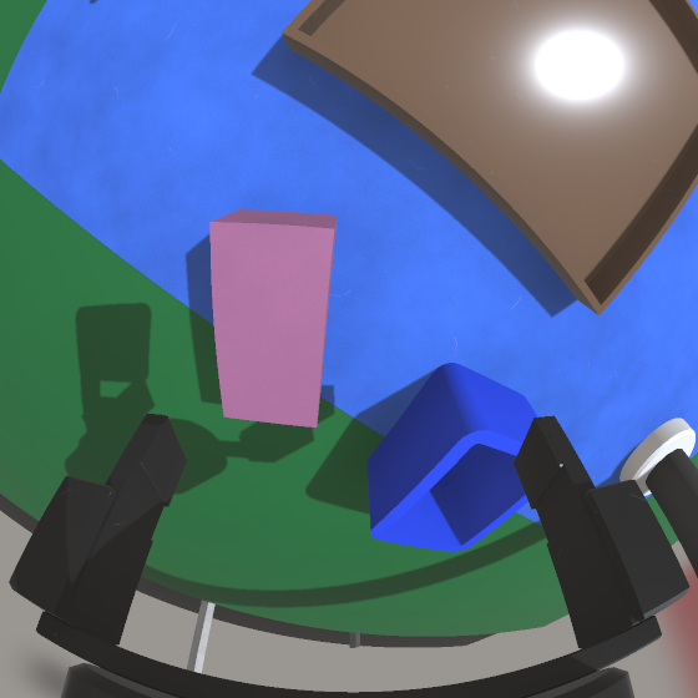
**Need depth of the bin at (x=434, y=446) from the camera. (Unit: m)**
0.147 meters.

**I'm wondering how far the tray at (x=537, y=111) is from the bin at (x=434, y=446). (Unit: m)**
0.159 meters.

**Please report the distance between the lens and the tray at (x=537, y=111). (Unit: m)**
0.109 meters.

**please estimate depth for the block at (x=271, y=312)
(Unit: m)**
0.123 meters.

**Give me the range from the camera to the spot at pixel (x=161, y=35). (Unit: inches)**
3.6 inches.

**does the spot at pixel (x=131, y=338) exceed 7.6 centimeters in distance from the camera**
Yes.

